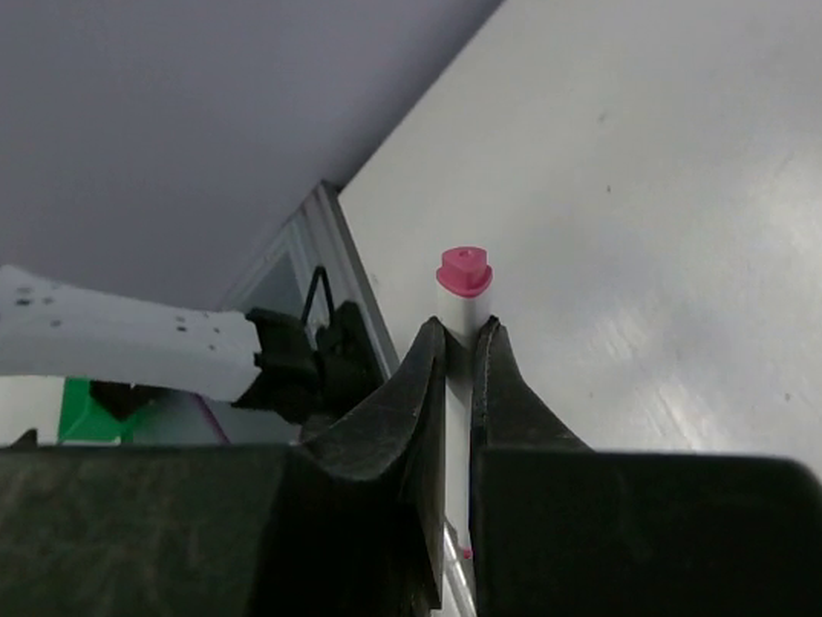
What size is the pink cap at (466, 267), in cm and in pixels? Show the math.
Physical span ≈ 1.1 cm
Opposite edges: (457, 295), (473, 247)
Span in the image = √((473 − 457)² + (295 − 247)²) = 51 px
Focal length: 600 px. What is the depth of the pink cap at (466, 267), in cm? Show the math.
Distance = focal length × physical span / span in the image = 600 × 1.1 / 51 = 12.9 cm
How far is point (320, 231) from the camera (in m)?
0.764
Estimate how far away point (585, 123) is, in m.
0.546
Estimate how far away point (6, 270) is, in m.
0.397
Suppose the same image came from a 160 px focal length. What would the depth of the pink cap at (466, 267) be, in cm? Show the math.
Distance = focal length × physical span / span in the image = 160 × 1.1 / 51 = 3.5 cm
